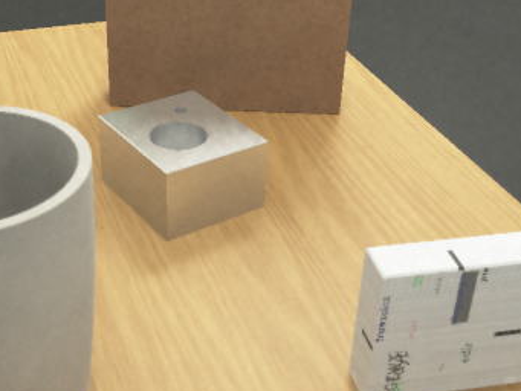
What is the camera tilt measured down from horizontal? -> About 32 degrees
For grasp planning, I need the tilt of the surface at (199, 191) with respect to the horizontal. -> About 90 degrees
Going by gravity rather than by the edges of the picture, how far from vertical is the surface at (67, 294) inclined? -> About 3 degrees
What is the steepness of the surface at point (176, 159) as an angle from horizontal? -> About 1 degree
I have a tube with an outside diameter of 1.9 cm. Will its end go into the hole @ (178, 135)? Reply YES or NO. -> YES
